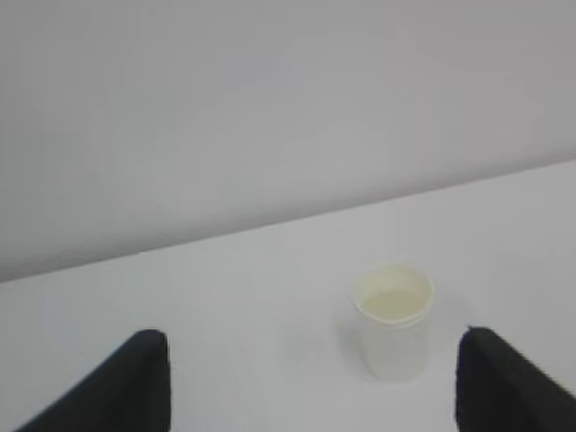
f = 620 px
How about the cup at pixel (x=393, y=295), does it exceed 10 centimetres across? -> No.
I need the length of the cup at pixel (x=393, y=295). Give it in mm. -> Probably 98 millimetres.
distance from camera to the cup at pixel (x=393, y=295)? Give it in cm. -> Around 52.1 centimetres.
